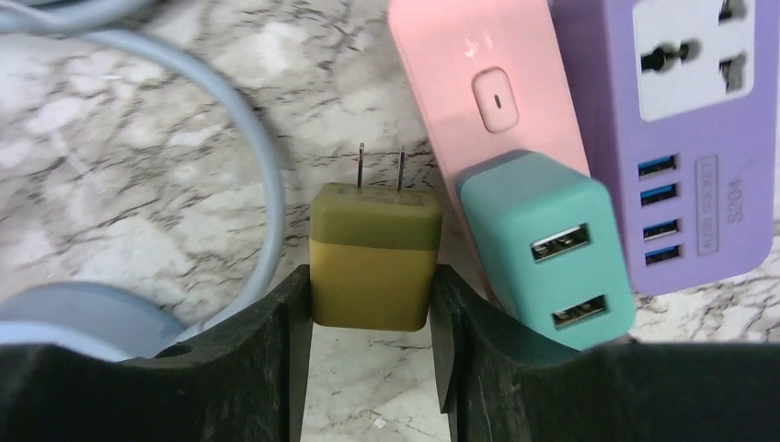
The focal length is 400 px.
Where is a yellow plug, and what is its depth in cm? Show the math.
Position in the image: (374, 235)
Endpoints: (310, 232), (439, 241)
Apparent span = √((439 - 310)² + (241 - 232)²) = 129 px
Physical span ≈ 4.1 cm
Distance from the camera = focal length · physical span / apparent span = 400 · 4.1 / 129 = 12.7 cm
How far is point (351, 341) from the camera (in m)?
0.174
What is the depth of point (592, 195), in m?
0.080
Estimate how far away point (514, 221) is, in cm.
8.2
